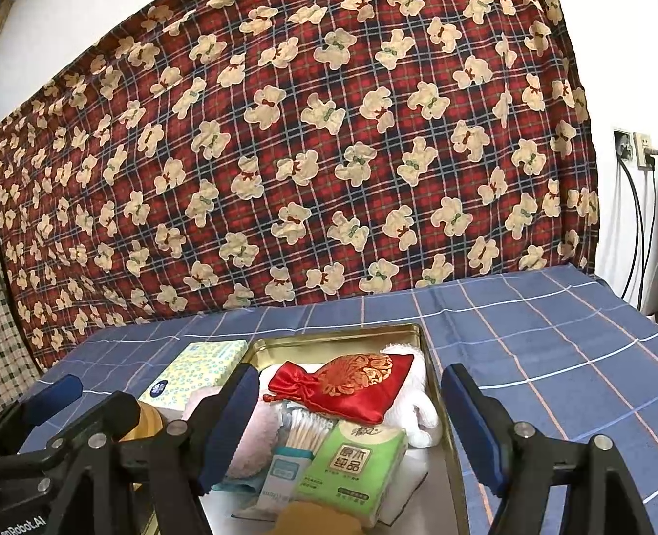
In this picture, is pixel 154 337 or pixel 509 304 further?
pixel 154 337

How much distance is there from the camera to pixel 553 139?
42.0 cm

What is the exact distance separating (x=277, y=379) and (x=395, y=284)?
0.353m

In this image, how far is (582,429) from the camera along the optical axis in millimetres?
161

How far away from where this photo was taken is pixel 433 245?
0.514m

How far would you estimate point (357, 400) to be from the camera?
0.177 metres

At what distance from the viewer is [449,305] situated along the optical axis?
0.442 metres

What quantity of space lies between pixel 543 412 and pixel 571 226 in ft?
1.420

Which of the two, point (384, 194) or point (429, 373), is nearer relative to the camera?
point (429, 373)

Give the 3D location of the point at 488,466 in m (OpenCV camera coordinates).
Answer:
(0.042, 0.053, 0.059)

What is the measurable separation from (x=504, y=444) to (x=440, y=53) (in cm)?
56.6

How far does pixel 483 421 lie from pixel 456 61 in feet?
1.824

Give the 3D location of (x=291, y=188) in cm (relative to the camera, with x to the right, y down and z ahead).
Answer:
(-6.3, -13.2, 49.0)

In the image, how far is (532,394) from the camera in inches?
8.85

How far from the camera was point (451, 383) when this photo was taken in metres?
0.098

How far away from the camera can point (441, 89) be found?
0.426 metres

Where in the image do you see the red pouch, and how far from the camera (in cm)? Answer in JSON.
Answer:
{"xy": [350, 383], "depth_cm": 19.0}

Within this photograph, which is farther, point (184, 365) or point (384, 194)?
point (384, 194)
